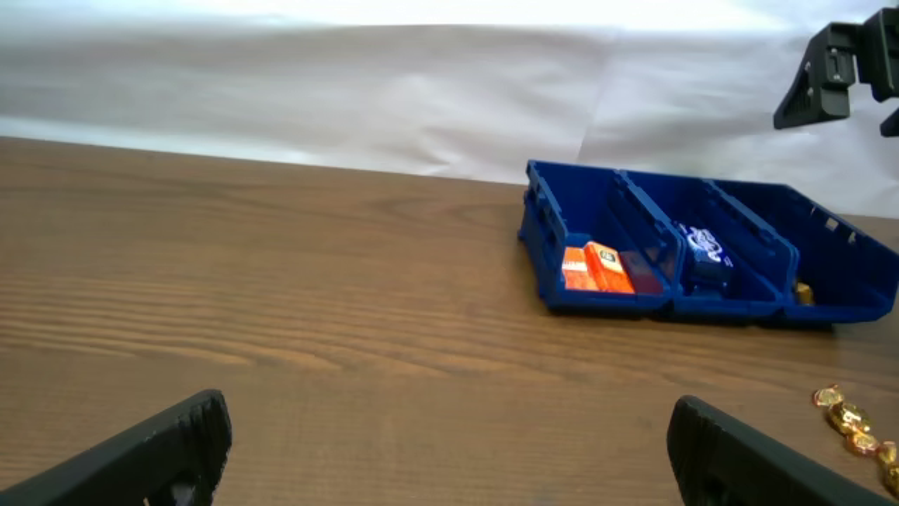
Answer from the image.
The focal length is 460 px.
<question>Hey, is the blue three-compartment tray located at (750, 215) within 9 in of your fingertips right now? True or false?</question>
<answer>false</answer>
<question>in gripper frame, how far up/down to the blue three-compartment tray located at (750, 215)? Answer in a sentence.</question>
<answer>The TCP, moving up or down in the tool frame to center on the blue three-compartment tray located at (750, 215), needs to go 7.9 cm down.</answer>
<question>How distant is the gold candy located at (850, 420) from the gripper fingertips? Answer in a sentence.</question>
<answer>From the end effector fingertips to the gold candy located at (850, 420) it is 37.9 cm.</answer>
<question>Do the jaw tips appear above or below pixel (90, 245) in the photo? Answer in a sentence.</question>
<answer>The jaw tips appear below pixel (90, 245) in the photo.</answer>
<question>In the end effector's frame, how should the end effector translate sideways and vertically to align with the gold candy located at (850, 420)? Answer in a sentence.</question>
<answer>The in-plane displacement from the gripper axis to the gold candy located at (850, 420) amounts to 28.2 cm right and 17.6 cm down.</answer>
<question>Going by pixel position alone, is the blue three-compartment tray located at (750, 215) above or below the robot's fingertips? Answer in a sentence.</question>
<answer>The blue three-compartment tray located at (750, 215) appears above the robot's fingertips in the frame.</answer>
